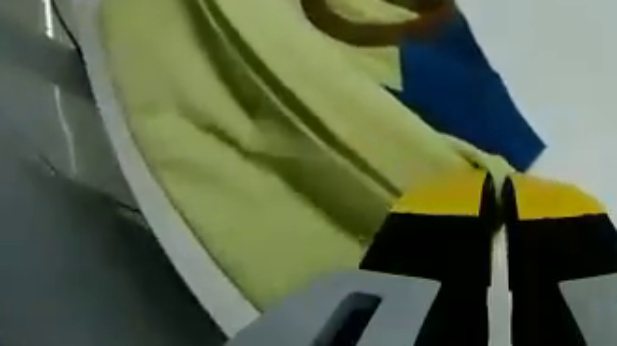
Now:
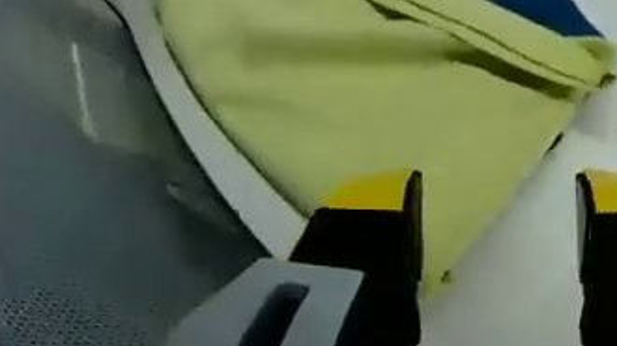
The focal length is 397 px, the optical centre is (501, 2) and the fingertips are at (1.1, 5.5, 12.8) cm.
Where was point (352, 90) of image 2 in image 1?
[275, 172]
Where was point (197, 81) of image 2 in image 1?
[139, 134]
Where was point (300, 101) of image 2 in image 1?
[228, 178]
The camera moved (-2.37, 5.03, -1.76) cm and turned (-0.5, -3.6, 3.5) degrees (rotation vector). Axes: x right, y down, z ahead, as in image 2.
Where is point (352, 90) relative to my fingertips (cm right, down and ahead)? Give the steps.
In image 1: (275, 172)
Lens distortion: too large to triangulate
Depth ≈ 20.5 cm
Right of the camera ≈ -8.2 cm
Down from the camera ≈ 4.9 cm
From the fingertips = (right, down, depth) − fingertips = (-8.2, 4.9, 20.5) − (1.1, 5.5, 12.8) = (-9.3, -0.6, 7.7) cm
Between the fingers? no
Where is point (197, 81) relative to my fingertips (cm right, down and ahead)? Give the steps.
In image 1: (139, 134)
Lens distortion: too large to triangulate
Depth ≈ 20.6 cm
Right of the camera ≈ -20.5 cm
Down from the camera ≈ 5.3 cm
From the fingertips = (right, down, depth) − fingertips = (-20.5, 5.3, 20.6) − (1.1, 5.5, 12.8) = (-21.6, -0.2, 7.8) cm
Between the fingers? no
